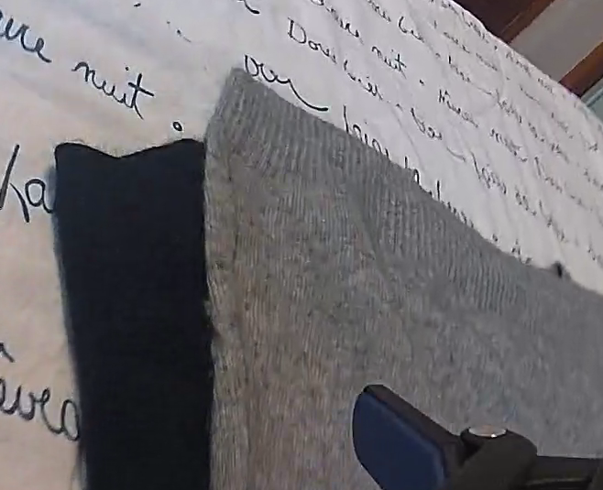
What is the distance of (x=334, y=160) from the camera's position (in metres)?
0.301

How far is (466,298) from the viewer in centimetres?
32.0

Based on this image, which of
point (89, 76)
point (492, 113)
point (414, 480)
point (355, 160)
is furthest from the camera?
point (492, 113)

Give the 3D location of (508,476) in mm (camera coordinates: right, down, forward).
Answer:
(29, 31, 87)

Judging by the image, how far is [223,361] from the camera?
19.2cm

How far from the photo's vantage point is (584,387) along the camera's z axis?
1.193ft

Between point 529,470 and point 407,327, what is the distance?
0.179 meters

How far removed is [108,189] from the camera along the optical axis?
0.676 feet

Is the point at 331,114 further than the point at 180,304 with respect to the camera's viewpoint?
Yes

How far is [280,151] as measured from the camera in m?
0.279

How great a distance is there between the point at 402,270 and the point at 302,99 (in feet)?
0.327

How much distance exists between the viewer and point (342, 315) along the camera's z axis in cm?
24.5

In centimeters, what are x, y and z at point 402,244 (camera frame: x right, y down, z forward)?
(4.5, 0.0, 30.2)

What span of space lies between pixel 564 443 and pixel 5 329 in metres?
0.268

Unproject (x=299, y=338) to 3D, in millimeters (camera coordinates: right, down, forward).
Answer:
(0, 30, 222)

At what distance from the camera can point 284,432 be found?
0.650 ft

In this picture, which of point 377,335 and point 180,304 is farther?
point 377,335

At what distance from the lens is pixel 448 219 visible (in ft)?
1.117

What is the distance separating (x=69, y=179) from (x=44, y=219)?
1.4 cm

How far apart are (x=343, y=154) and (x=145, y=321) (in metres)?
0.150

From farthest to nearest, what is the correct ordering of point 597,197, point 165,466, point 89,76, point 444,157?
1. point 597,197
2. point 444,157
3. point 89,76
4. point 165,466

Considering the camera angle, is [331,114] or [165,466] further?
[331,114]
